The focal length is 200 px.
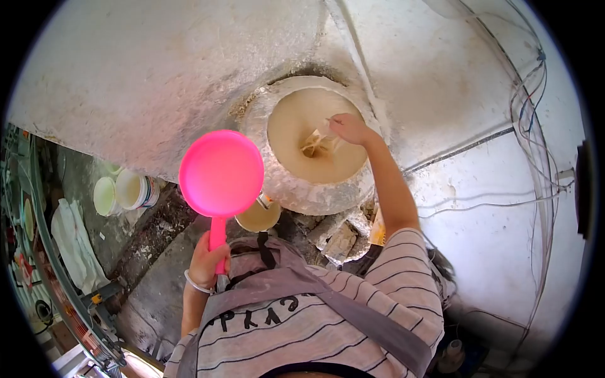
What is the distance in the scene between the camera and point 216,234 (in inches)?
13.89

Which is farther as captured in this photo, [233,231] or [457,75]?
[233,231]

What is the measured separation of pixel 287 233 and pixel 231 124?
90.3 centimetres

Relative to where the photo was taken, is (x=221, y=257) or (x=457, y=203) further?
(x=457, y=203)

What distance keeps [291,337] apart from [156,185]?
133.9cm

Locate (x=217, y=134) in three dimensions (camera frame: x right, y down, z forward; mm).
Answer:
(-163, -117, 372)

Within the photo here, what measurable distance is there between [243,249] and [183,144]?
1.231 ft

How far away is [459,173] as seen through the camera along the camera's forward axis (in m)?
0.51

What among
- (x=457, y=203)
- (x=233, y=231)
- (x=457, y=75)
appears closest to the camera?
(x=457, y=75)

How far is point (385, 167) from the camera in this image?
34.2 centimetres

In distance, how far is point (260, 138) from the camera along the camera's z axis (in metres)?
0.56

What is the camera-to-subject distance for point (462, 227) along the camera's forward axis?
2.048ft

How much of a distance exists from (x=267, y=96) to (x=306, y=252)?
1081 mm

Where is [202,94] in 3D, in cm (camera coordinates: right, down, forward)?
(-23.9, -24.5, 41.3)

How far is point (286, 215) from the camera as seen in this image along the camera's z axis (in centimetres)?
136.0

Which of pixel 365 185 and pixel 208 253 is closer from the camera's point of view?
pixel 208 253

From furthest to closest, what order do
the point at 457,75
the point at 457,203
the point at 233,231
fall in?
the point at 233,231 > the point at 457,203 > the point at 457,75

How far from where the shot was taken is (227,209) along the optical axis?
1.216ft

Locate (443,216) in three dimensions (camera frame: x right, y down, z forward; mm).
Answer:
(705, 123, 720)

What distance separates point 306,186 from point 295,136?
0.878 ft

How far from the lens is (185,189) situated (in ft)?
1.18

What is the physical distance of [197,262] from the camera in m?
0.30

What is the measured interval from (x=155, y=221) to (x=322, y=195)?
4.559 ft
